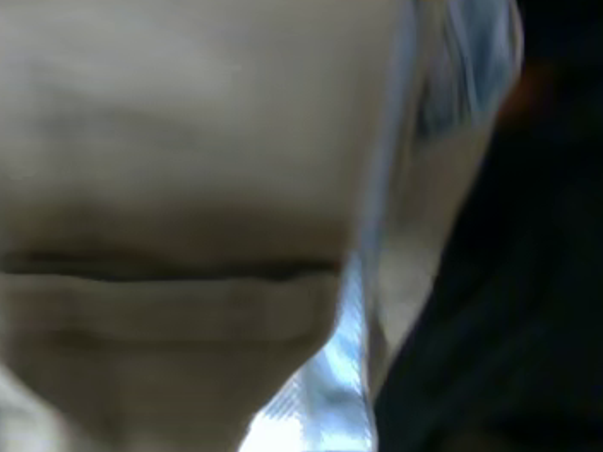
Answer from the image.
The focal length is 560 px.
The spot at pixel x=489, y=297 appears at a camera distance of 19 centimeters.
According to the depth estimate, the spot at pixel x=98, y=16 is 19 centimeters from the camera.
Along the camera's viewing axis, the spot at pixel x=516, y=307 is 19 centimeters out.
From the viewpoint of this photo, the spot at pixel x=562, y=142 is 20 centimeters away.
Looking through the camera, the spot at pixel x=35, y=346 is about 19 centimeters away.
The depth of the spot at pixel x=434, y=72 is 20 centimeters.
